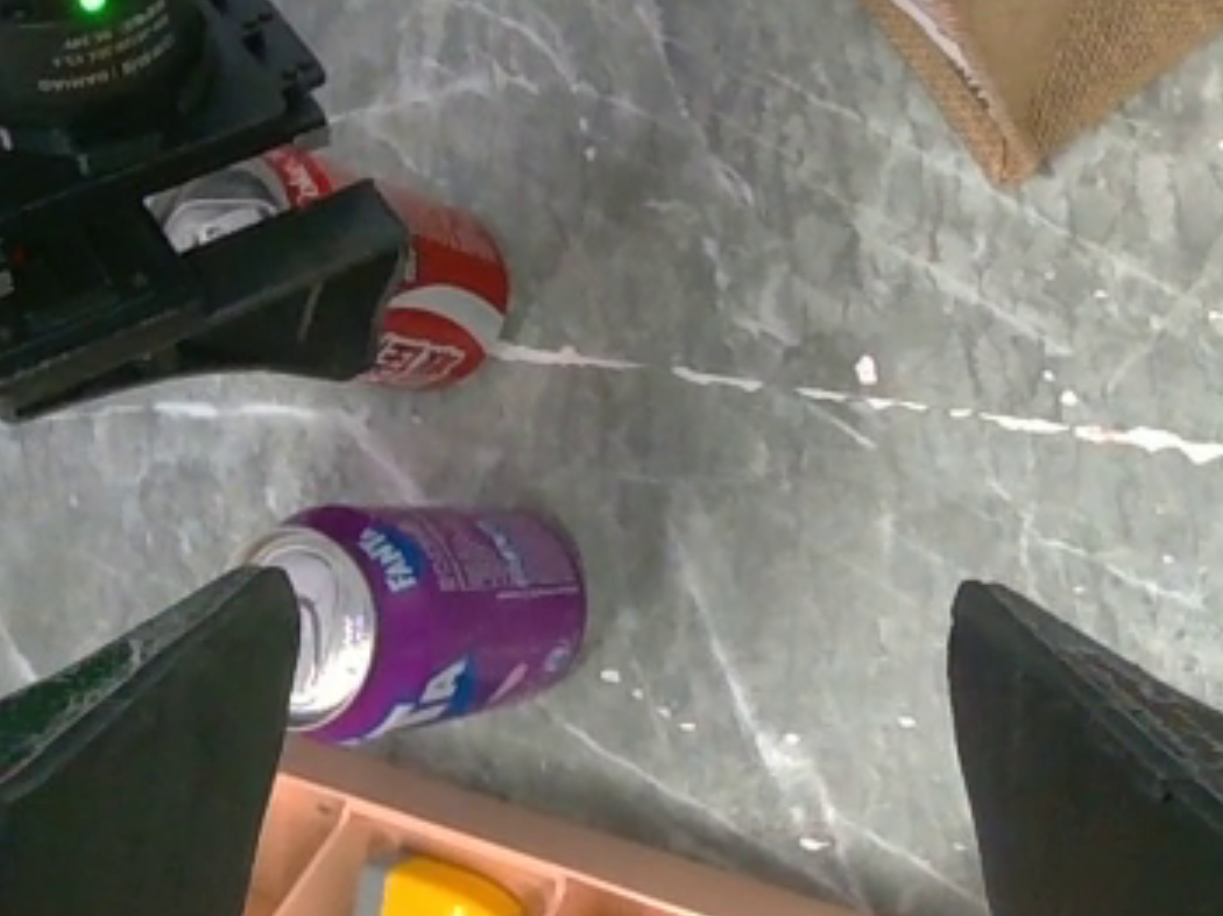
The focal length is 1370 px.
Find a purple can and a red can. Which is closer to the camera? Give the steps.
Purple can: at (435, 613), depth ≈ 36.7 cm
Red can: at (452, 267), depth ≈ 43.1 cm
Comparison: 36.7 < 43.1
Closer to the camera: purple can
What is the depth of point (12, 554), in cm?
56.7
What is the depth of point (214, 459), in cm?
52.4
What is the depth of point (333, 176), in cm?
39.9
